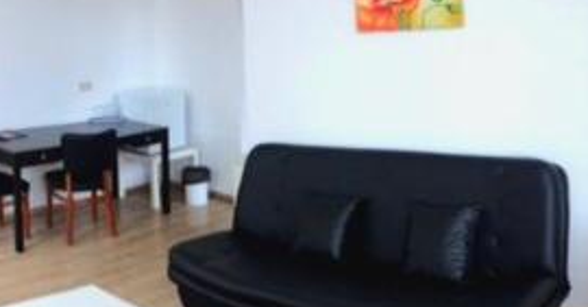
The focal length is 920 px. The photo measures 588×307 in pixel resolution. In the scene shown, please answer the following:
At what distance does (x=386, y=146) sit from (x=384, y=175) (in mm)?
451

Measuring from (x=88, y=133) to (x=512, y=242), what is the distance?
3554 millimetres

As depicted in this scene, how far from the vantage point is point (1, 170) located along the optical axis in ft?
22.2

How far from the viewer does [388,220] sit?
430 cm

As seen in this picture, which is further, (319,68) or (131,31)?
(131,31)

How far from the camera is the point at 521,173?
411 centimetres

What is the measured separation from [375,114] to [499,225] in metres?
1.10

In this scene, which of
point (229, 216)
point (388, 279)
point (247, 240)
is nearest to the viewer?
point (388, 279)

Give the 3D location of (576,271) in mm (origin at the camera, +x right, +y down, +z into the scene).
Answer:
(1408, 586, 4496)

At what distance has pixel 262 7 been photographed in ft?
17.3

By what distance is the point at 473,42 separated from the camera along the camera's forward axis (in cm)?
455

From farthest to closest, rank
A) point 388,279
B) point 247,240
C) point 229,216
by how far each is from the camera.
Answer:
point 229,216 → point 247,240 → point 388,279

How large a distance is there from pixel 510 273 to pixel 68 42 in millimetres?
4601

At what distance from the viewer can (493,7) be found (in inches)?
176

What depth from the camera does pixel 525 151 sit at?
4.48 meters

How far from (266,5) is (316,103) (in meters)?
0.64

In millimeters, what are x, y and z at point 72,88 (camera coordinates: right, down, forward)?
(-1776, -520, 7506)

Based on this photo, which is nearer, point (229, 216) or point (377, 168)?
point (377, 168)

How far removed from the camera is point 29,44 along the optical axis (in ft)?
23.6

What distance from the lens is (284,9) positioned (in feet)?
17.0

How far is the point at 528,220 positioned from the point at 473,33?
104cm

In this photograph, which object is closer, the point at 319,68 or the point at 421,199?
the point at 421,199

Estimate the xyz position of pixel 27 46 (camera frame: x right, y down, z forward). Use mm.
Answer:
(-2042, -812, 7181)
